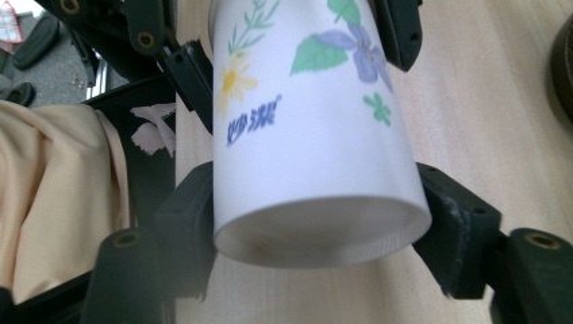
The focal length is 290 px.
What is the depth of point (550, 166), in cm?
13.2
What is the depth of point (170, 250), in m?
0.064
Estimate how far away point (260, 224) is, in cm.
6.5
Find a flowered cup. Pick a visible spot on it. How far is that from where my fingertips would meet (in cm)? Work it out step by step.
Where the fingertips would meet: pixel (309, 178), depth ~ 11.2 cm
Flowered cup: pixel (320, 205), depth ~ 5.8 cm
Forward = object depth - fingertip depth = 5.8 - 11.2 = -5.4 cm
Right of the fingertips ~ -0.2 cm
Down from the fingertips ~ 0.2 cm
Distance = sqrt(forward**2 + right**2 + down**2) = sqrt((-5.4)**2 + (-0.2)**2 + 0.2**2) = 5.4 cm
